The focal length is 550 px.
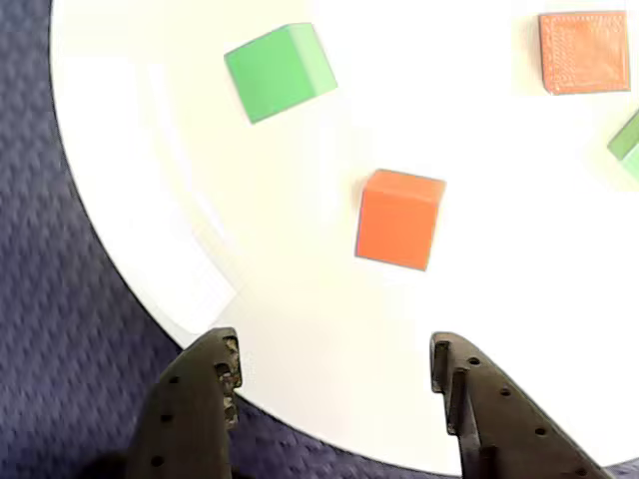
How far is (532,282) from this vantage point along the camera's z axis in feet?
0.553

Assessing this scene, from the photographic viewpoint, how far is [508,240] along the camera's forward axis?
0.548 ft

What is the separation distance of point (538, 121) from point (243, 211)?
102 mm

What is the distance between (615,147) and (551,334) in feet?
0.216

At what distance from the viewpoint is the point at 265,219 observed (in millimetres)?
185

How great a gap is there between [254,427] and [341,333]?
0.059m

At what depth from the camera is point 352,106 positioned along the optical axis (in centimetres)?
16.6

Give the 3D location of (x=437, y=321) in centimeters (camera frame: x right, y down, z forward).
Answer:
(2.6, 2.9, 18.0)

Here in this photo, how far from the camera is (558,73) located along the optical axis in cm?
13.6

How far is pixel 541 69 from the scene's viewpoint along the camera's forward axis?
148mm

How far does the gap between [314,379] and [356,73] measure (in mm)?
108

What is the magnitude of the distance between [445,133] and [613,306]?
8.0 cm

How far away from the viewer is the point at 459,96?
157 mm

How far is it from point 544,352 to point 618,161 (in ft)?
0.228

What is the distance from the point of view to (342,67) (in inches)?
6.43

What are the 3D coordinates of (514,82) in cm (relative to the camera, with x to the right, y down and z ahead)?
(4.6, -4.6, 15.2)

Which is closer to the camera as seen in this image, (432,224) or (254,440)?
(432,224)

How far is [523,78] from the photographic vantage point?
5.93 inches

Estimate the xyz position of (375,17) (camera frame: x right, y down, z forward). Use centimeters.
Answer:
(0.5, -6.7, 15.6)
